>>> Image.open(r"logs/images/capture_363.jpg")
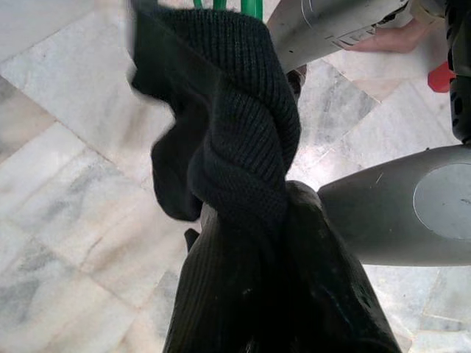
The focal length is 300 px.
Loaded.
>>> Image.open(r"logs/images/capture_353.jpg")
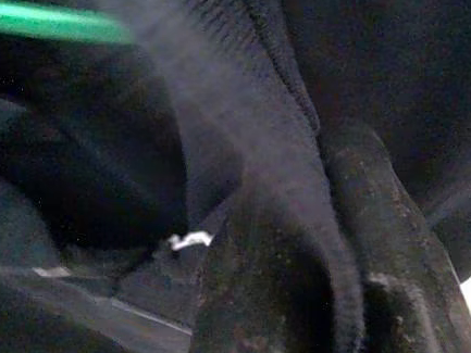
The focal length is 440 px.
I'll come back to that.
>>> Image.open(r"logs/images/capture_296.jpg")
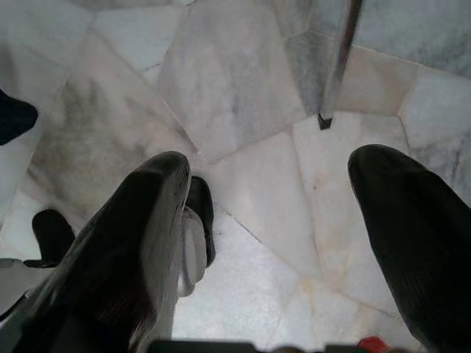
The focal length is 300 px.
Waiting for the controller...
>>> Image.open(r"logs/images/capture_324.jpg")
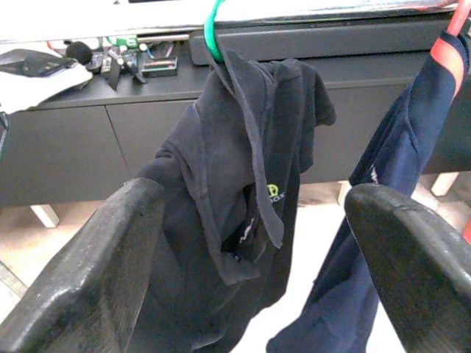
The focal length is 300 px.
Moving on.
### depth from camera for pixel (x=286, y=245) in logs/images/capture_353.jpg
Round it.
Maybe 6 centimeters.

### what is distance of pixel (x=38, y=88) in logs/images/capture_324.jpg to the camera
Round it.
It's 68 centimeters away.

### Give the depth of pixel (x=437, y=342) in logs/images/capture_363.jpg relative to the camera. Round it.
I'd say 82 centimeters.

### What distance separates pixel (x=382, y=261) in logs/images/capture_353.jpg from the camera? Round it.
About 6 centimeters.

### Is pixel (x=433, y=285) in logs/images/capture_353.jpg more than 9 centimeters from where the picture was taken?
nope

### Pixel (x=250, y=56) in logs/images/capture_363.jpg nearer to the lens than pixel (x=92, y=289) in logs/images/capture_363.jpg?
yep

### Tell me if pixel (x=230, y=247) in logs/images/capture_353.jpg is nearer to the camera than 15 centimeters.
yep

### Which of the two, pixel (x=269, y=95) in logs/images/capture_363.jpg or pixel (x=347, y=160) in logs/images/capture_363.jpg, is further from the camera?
Pixel (x=347, y=160) in logs/images/capture_363.jpg is deeper.

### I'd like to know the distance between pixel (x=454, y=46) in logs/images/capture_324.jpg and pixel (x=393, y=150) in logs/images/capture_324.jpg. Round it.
Somewhere around 11 centimeters.

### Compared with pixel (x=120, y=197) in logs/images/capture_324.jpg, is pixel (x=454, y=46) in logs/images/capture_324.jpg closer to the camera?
nope

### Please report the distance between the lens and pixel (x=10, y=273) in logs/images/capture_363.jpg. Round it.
Roughly 75 centimeters from the viewpoint.

